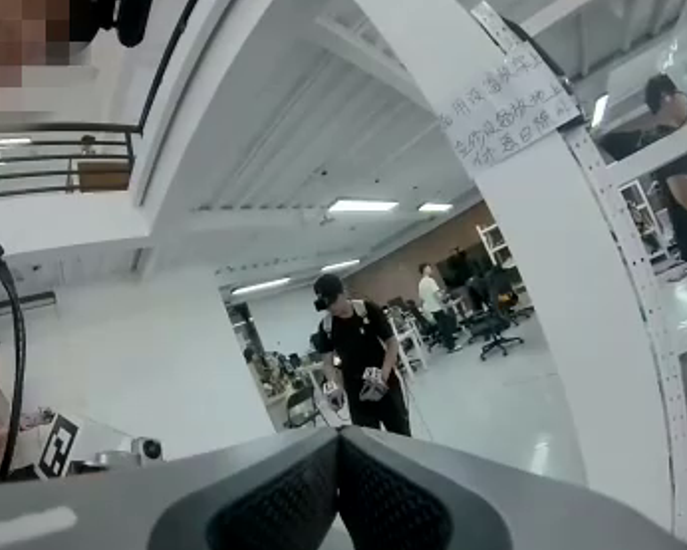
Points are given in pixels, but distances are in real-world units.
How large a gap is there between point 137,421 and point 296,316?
276.3 cm

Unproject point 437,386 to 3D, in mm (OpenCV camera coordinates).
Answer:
(1288, 1513, 3830)

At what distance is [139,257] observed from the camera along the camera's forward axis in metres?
2.989

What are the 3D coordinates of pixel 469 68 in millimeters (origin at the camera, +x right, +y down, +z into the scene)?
(307, -510, 627)

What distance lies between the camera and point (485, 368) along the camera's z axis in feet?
12.145

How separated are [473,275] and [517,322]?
109.6 centimetres

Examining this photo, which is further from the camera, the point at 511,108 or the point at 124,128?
the point at 124,128

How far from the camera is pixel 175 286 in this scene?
11.505 feet

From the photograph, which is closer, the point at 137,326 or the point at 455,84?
the point at 455,84

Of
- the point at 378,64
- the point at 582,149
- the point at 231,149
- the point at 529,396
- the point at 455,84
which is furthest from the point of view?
the point at 529,396

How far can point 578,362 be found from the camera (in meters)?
0.566

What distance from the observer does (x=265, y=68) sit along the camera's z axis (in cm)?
135.3

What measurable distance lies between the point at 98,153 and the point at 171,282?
67.93 inches

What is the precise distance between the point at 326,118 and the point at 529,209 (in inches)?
84.35

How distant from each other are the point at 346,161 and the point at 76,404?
3.769m

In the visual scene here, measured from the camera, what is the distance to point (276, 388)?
402.3 cm

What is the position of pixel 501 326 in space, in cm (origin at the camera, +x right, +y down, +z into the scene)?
(254.2, 81.8, 445.5)

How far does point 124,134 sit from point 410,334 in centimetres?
472.3

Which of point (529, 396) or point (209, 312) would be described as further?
point (209, 312)

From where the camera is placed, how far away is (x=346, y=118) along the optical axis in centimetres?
242.3

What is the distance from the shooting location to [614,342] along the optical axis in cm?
51.6

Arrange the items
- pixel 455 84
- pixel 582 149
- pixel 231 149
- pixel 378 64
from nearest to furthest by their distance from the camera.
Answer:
pixel 582 149
pixel 455 84
pixel 378 64
pixel 231 149

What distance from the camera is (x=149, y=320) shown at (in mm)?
3117
